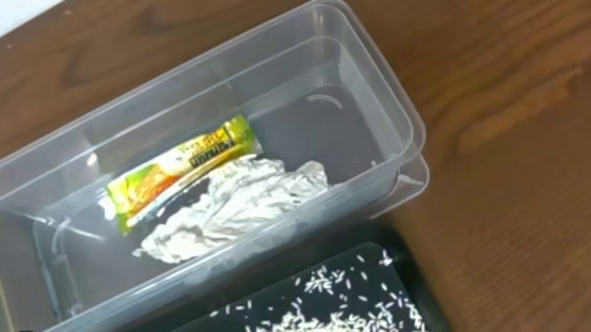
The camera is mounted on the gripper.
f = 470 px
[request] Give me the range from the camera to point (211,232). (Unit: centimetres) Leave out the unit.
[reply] 37
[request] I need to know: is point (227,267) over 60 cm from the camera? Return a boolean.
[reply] false
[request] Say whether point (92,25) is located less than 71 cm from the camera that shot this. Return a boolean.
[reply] true
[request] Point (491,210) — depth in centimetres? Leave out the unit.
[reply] 37
